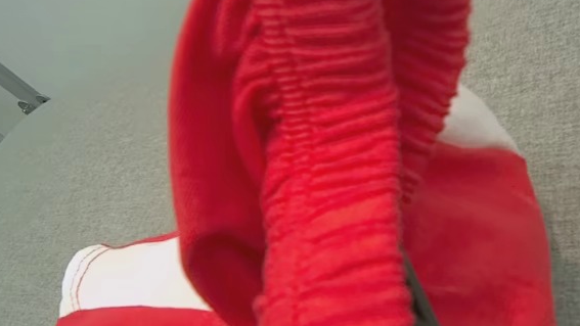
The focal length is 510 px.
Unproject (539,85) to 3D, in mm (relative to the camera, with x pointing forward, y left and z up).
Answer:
(178, -91, 28)

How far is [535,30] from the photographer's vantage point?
196mm

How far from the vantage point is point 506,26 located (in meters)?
0.21

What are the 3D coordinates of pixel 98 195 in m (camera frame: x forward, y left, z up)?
(0.302, 0.111, -0.020)

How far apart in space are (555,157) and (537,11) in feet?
0.25

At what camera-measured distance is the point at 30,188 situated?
0.36m

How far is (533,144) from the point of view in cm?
16.6

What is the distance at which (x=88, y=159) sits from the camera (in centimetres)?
33.7

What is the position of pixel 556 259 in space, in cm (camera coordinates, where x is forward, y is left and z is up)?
(14.0, -7.9, -2.8)

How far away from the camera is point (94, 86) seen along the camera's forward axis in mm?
416

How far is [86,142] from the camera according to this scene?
0.35 meters

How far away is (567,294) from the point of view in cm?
13.3

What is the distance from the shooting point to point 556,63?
18.0 centimetres
